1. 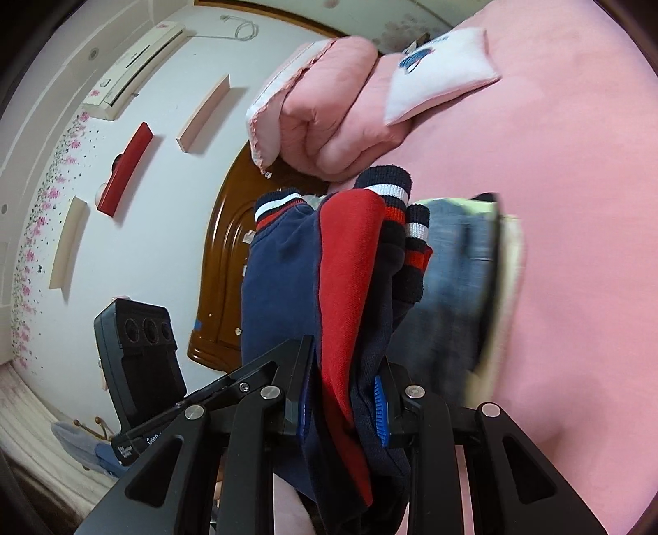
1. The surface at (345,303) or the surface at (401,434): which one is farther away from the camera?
That would be the surface at (345,303).
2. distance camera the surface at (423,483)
The surface at (423,483) sits about 40mm away.
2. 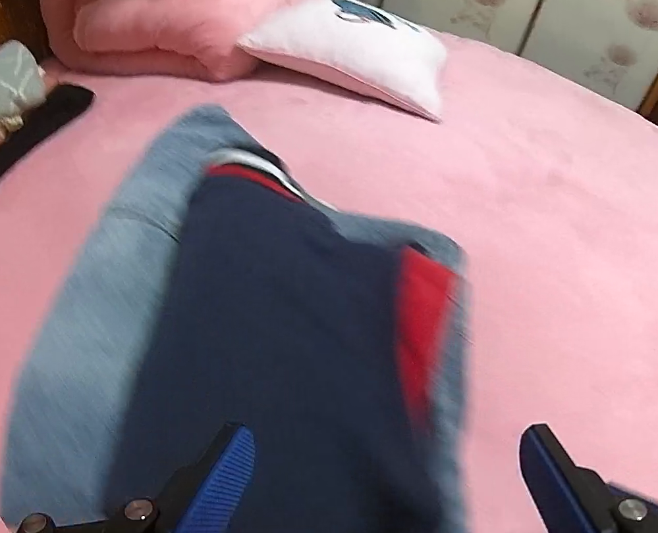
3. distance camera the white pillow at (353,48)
The depth is 827mm.
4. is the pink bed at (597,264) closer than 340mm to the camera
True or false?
False
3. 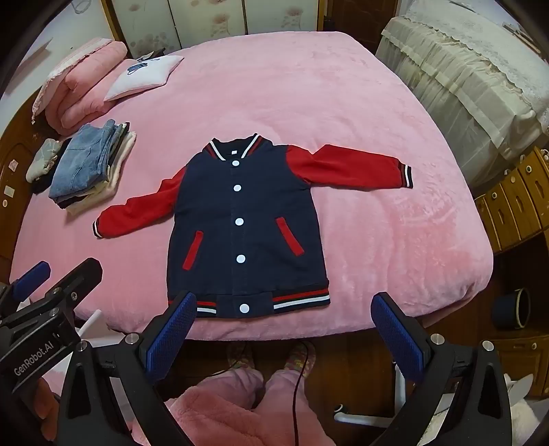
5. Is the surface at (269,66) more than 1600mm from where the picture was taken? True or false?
False
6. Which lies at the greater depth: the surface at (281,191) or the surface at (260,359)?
the surface at (260,359)
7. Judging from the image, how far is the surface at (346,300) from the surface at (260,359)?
Straight line: 935mm.
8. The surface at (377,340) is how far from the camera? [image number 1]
Depth: 88mm.
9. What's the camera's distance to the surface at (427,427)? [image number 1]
The surface at (427,427) sits about 56mm away.
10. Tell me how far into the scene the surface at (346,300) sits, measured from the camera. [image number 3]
The camera is 411mm from the surface at (346,300).
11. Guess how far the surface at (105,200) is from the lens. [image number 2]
That's 556mm.
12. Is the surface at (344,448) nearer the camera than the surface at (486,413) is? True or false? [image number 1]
False
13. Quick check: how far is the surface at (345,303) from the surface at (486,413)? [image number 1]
Approximately 59mm.
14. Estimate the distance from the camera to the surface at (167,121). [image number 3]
610mm from the camera.
